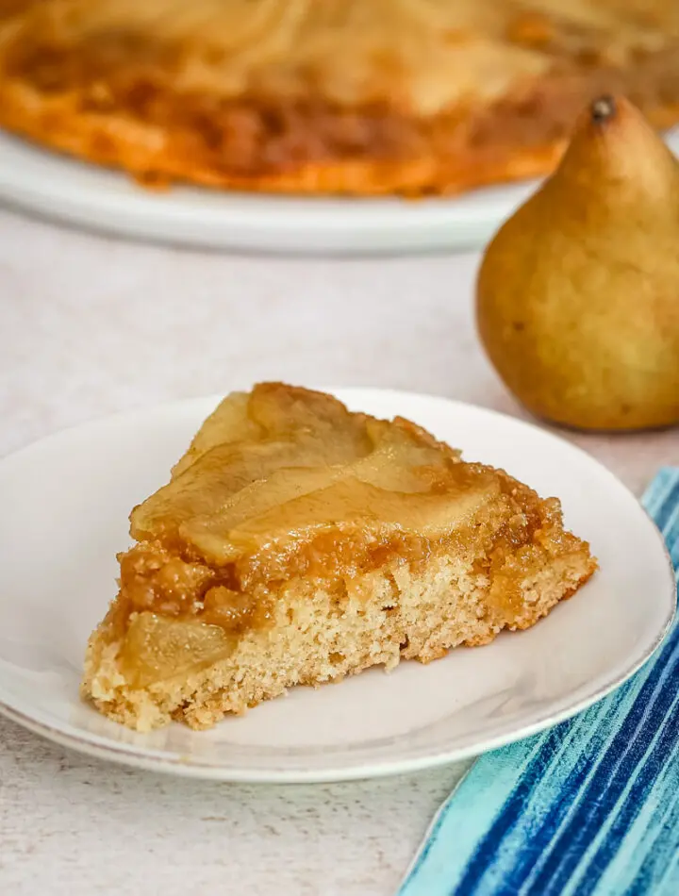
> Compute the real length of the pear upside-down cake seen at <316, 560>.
4.1 inches.
